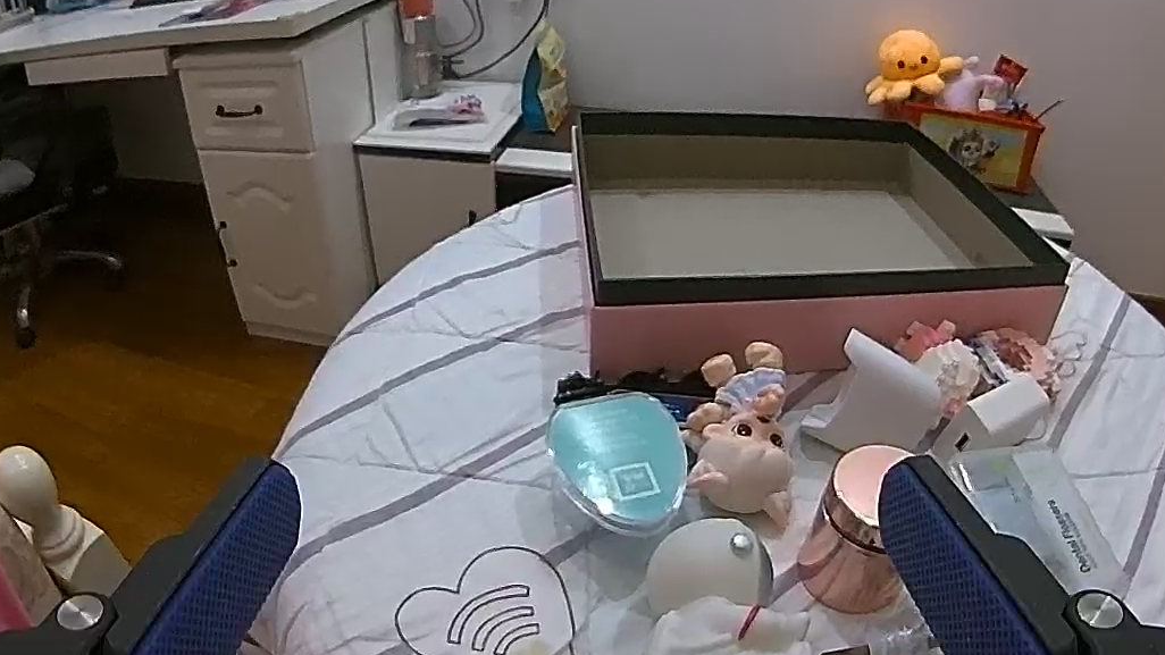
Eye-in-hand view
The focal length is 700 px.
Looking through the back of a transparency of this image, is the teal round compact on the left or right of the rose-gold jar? Right.
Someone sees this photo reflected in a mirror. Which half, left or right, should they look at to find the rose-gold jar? Left.
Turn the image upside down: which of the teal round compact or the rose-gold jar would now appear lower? The teal round compact.
